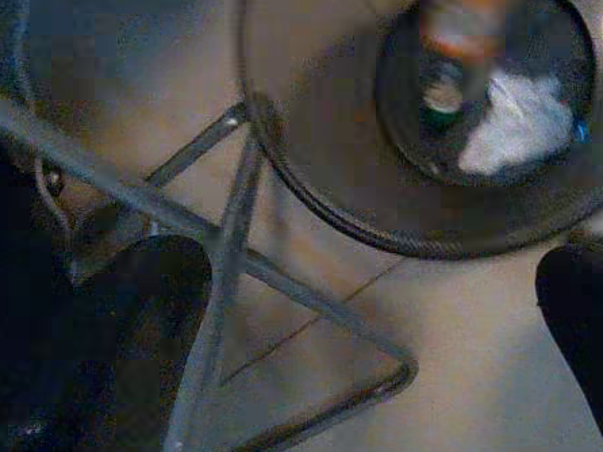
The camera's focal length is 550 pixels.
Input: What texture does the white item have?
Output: It looks crumpled and wrinkled.
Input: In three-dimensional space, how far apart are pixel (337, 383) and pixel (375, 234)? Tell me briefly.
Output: Close to 34.6 cm.
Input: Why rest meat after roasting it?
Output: Resting helps the meat keep its juices when it is cut.
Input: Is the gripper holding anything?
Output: No, nothing
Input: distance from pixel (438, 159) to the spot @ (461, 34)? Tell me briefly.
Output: Approximately 11.4 cm.
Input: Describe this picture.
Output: A blurry view from above shows a dark round bin with a crumpled white item and other things inside, next to a grey metal tube frame on a pale floor, with dark gripper fingers at the edges.
